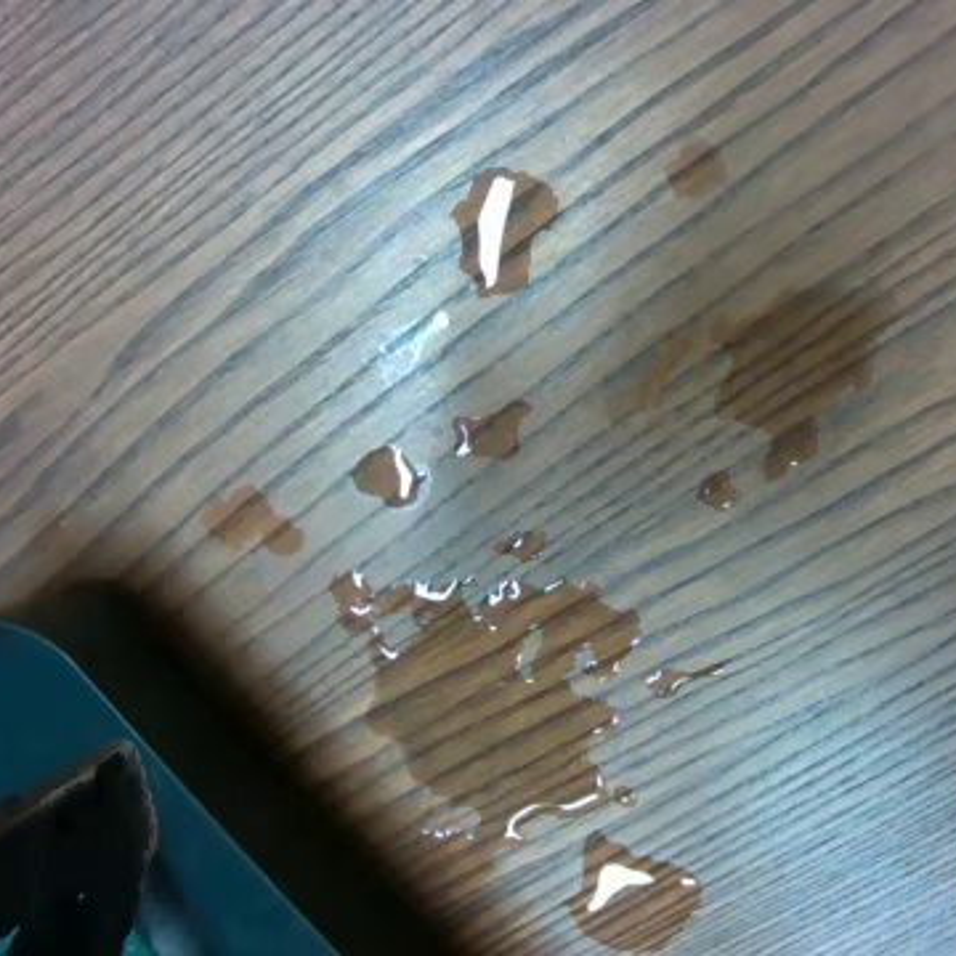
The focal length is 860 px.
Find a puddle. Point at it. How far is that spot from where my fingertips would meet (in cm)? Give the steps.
Where the fingertips would meet: at (556, 790), depth ~ 9.5 cm
Puddle: at (508, 208), depth ~ 21.0 cm
Forward = object depth - fingertip depth = 21.0 - 9.5 = 11.5 cm
Right of the fingertips ~ -1.2 cm
Down from the fingertips ~ -10.0 cm
Straight-line distance = sqrt(forward**2 + right**2 + down**2) = sqrt(11.5**2 + (-1.2)**2 + (-10.0)**2) = 15.3 cm
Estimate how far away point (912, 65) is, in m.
0.199
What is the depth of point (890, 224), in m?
0.207
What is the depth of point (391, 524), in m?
0.232
